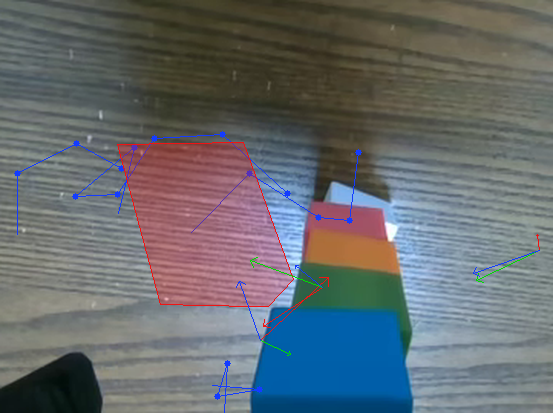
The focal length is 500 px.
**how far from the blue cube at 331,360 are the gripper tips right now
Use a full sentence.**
Right now, the blue cube at 331,360 is 0.9 centimeters from the gripper tips.

